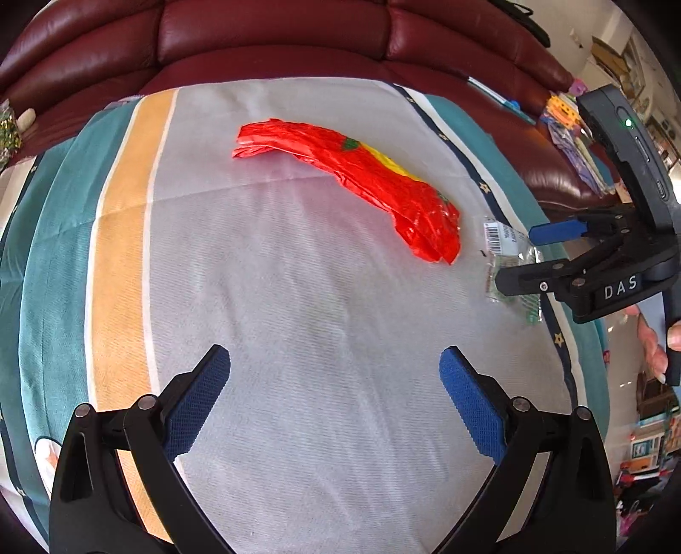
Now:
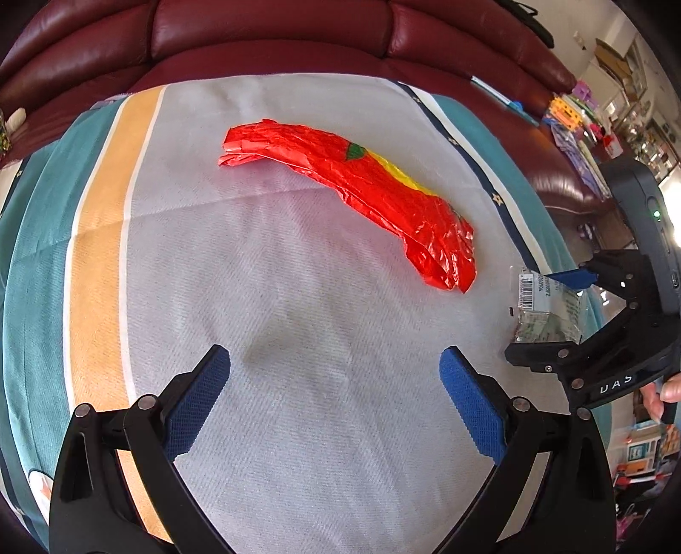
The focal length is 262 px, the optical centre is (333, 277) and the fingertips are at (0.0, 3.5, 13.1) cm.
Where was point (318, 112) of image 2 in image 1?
[318, 112]
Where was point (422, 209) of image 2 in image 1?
[409, 191]
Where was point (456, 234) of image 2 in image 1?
[441, 213]
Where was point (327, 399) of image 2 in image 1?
[328, 351]
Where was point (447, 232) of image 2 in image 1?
[431, 210]
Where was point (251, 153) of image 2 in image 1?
[262, 145]
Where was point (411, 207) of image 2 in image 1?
[399, 189]
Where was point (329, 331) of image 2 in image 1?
[329, 292]
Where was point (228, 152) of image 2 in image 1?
[241, 145]
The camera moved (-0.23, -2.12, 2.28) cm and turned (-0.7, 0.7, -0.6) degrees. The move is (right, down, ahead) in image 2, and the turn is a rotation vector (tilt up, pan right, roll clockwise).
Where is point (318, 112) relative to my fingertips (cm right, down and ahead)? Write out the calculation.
Match in image 1: (318, 112)
Lens distortion: too large to triangulate
Depth by eye ≈ 22.0 cm
Right of the camera ≈ -1.5 cm
Down from the camera ≈ -16.2 cm
From the fingertips = (right, down, depth) − fingertips = (-1.5, -16.2, 22.0) − (0.0, 3.5, 13.1) = (-1.5, -19.7, 8.9) cm
Between the fingers? no
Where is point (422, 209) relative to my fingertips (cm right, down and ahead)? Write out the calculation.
Match in image 1: (409, 191)
Lens distortion: too large to triangulate
Depth by eye ≈ 15.0 cm
Right of the camera ≈ 5.5 cm
Down from the camera ≈ -4.1 cm
From the fingertips = (right, down, depth) − fingertips = (5.5, -4.1, 15.0) − (0.0, 3.5, 13.1) = (5.5, -7.6, 1.9) cm
Between the fingers? no
